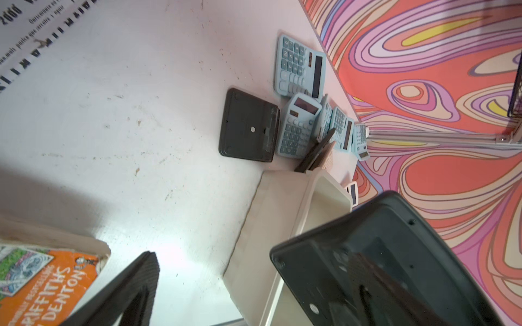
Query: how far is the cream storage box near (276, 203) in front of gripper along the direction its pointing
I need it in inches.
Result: 8.4in
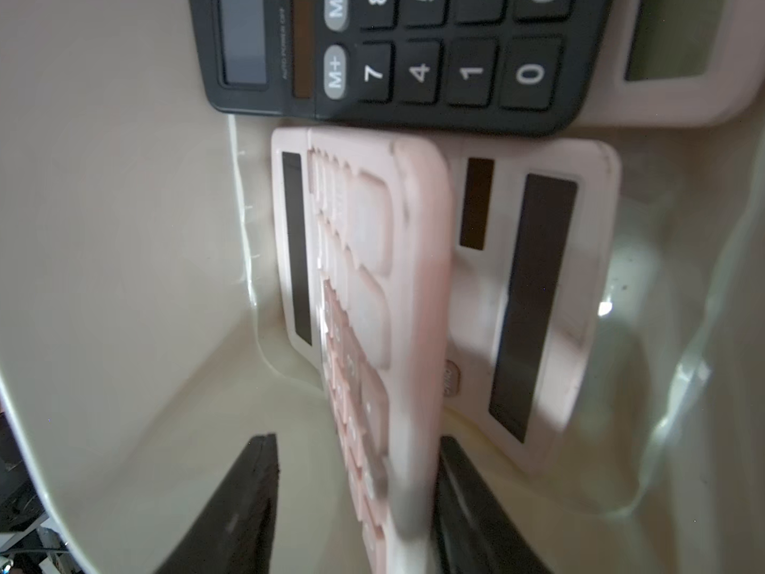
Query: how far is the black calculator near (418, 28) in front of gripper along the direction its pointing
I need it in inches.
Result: 2.8in
